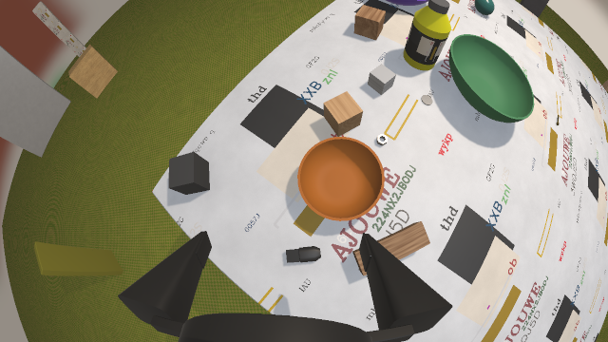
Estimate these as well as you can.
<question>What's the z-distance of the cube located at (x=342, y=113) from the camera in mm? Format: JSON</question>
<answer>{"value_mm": 262}</answer>
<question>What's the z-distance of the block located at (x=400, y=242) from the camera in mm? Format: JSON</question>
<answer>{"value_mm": 220}</answer>
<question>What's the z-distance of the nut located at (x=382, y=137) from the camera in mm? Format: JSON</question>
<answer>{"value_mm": 281}</answer>
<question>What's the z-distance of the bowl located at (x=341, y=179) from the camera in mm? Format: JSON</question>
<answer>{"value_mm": 271}</answer>
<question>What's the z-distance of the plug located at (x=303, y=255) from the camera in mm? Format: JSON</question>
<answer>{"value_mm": 242}</answer>
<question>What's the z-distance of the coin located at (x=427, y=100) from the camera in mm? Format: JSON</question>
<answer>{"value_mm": 292}</answer>
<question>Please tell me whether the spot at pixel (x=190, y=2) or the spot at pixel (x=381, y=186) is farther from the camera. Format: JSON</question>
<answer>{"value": "spot at pixel (x=190, y=2)"}</answer>
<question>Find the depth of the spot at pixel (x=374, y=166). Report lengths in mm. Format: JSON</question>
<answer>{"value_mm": 253}</answer>
